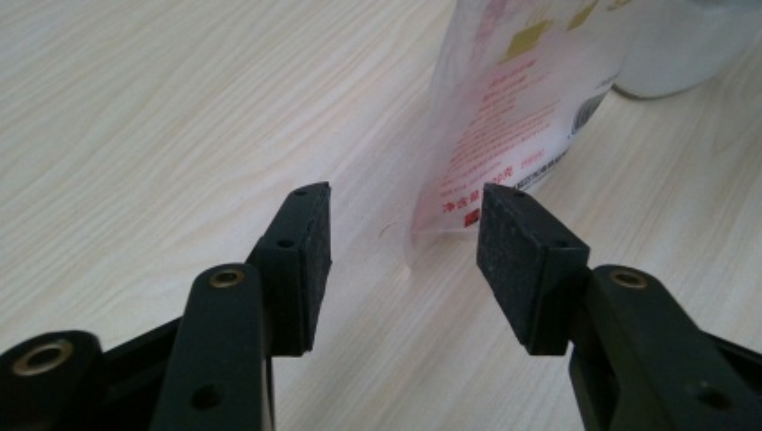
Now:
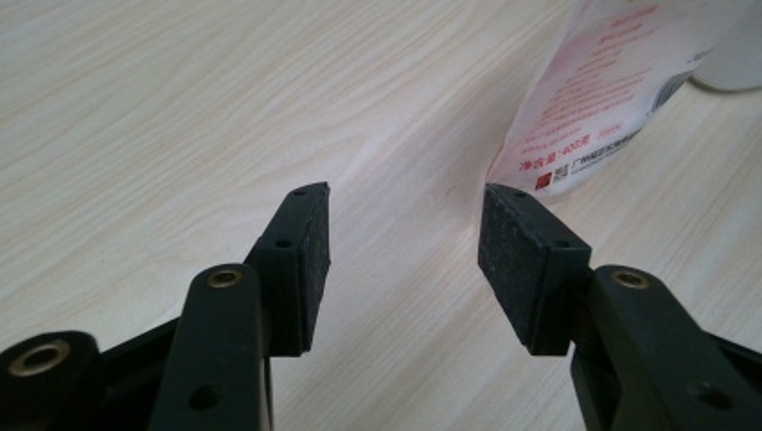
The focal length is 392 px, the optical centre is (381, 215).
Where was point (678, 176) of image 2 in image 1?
[611, 191]
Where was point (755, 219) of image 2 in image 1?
[687, 229]
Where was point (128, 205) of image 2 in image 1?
[39, 284]
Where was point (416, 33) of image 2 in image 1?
[341, 63]
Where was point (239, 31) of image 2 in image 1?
[156, 77]
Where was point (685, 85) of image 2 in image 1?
[610, 95]
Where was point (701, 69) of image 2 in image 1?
[621, 81]
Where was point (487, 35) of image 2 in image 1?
[414, 58]
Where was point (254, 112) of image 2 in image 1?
[175, 165]
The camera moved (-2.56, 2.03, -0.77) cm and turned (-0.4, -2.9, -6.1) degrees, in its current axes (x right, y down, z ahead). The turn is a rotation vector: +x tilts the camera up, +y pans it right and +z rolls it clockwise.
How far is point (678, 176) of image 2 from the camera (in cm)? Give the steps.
In image 1: (611, 191)
Lens distortion: small
Without the rotation = (611, 191) rotated by (0.4, 2.9, 6.1) degrees = (640, 214)
Disparity in x = 640 - 678 = -38 px
Pixels from centre = 640 - 381 = 259 px
Depth = (focal length * move right - pixels from centre * move ahead) / disparity = (392 * (-2.56) - 259 * (-0.77)) / (-38) = (-1003.52 - (-199.43)) / (-38) = -804.09 / (-38) = 21.2 cm
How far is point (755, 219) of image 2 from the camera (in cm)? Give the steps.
In image 1: (687, 229)
Lens distortion: small
Without the rotation = (687, 229) rotated by (0.4, 2.9, 6.1) degrees = (717, 262)
Disparity in y = 262 - 219 = 43 px
Pixels from centre = 262 - 215 = 47 px
Depth = (focal length * move down - pixels from centre * move ahead) / disparity = (392 * 2.03 - 47 * (-0.77)) / 43 = (795.76 - (-36.19)) / 43 = 831.95 / 43 = 19.3 cm
